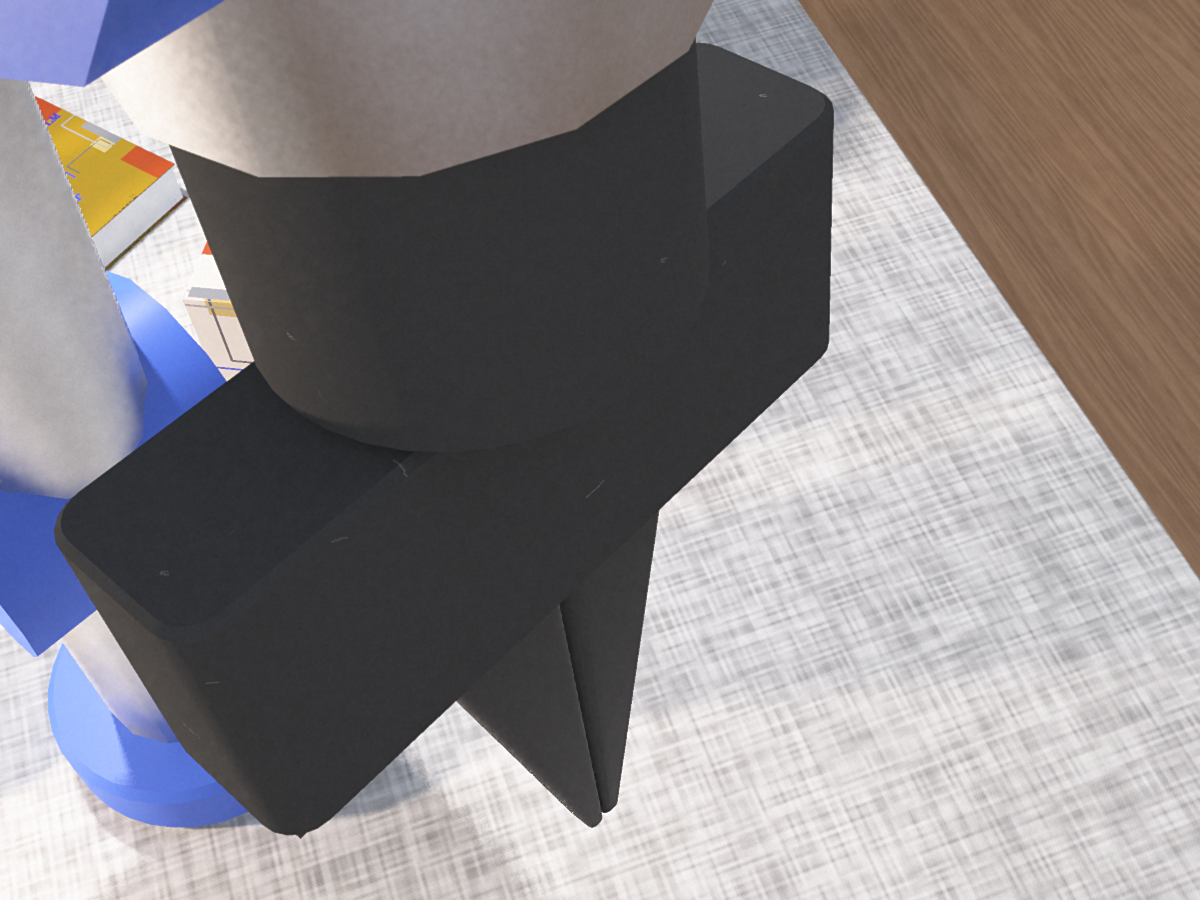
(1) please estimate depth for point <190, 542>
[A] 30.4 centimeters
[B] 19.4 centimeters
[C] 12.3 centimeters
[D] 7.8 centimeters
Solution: [B]
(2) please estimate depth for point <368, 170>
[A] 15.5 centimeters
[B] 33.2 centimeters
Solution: [A]
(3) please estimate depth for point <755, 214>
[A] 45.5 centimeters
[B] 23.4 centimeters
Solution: [B]
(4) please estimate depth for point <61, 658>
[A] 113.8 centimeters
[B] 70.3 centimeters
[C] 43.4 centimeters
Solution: [B]
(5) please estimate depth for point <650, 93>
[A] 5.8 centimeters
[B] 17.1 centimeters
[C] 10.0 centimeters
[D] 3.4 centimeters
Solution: [B]
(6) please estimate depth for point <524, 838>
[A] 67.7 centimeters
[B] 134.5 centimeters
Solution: [A]
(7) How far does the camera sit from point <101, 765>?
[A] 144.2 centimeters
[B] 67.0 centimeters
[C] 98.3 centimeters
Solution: [B]
